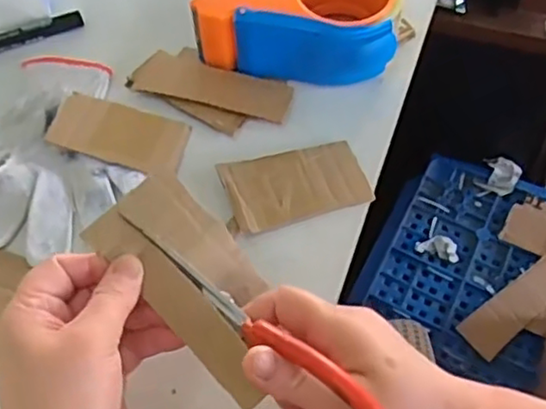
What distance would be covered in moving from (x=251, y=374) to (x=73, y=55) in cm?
36.4

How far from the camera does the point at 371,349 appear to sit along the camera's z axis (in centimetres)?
29.6

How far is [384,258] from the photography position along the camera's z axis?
877mm

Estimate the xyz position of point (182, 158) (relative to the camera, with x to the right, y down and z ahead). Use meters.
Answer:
(-0.067, -0.034, 0.487)

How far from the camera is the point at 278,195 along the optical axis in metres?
0.459

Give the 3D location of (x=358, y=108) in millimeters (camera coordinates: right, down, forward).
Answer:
(67, -75, 514)

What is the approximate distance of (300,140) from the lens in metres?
0.498

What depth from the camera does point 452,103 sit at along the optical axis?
3.234 ft

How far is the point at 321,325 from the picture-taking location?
1.021 feet

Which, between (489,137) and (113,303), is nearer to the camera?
(113,303)

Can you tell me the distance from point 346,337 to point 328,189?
17.8 centimetres

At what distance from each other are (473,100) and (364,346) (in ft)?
2.477

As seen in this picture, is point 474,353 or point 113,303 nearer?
point 113,303

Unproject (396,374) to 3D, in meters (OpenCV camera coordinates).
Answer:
(0.056, 0.077, 0.291)

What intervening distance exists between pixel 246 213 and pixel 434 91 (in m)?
0.627

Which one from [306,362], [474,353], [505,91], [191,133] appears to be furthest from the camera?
[505,91]

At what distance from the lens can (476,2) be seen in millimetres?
806

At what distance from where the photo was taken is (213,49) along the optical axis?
529 millimetres

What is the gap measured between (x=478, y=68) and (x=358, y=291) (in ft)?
1.245

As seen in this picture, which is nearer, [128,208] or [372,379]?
[372,379]

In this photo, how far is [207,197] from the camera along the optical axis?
0.461 m

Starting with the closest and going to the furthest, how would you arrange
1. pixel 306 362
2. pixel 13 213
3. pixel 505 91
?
pixel 306 362 → pixel 13 213 → pixel 505 91
